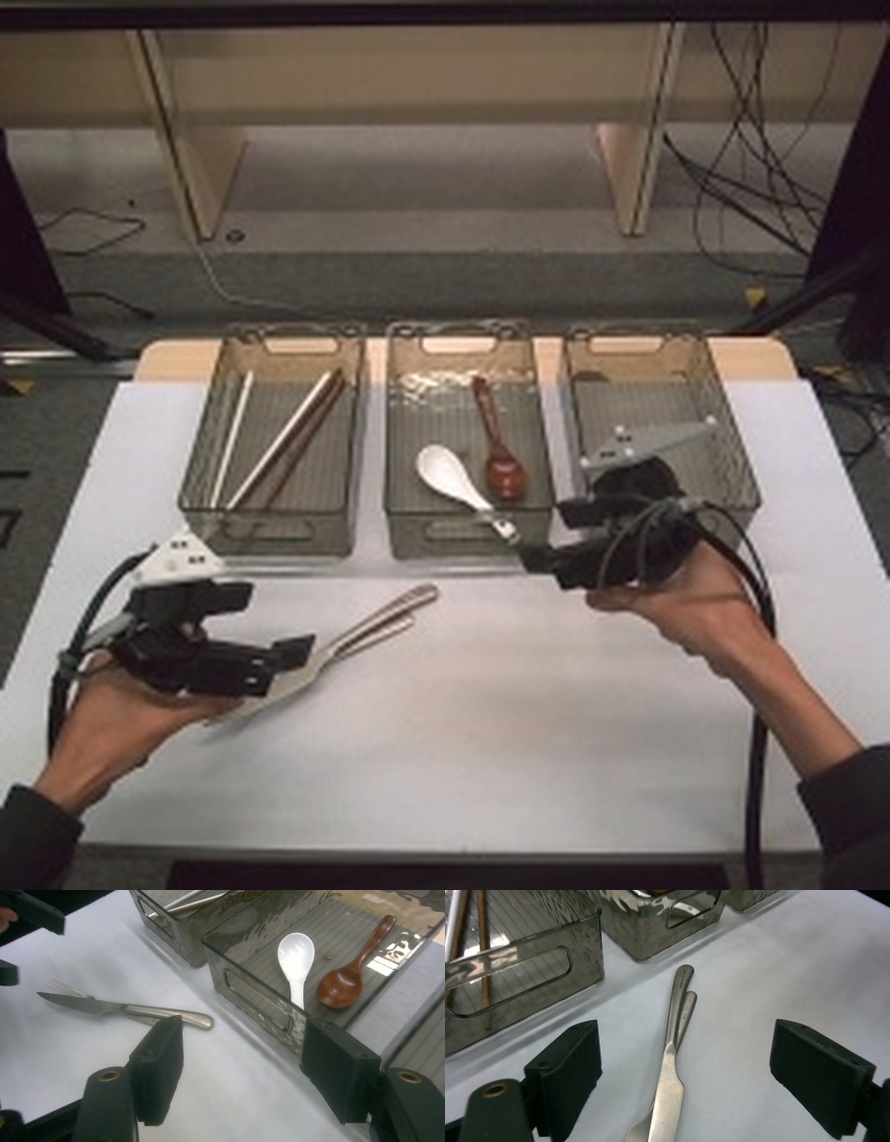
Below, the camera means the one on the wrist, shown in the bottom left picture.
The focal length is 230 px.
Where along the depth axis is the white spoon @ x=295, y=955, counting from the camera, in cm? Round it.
Approximately 27 cm

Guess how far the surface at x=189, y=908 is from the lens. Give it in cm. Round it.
Approximately 37 cm

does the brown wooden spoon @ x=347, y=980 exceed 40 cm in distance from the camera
No

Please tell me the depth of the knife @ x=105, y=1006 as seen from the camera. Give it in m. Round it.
Approximately 0.27 m

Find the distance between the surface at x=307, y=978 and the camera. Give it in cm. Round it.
Approximately 27 cm

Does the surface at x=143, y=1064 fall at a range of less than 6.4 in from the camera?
Yes

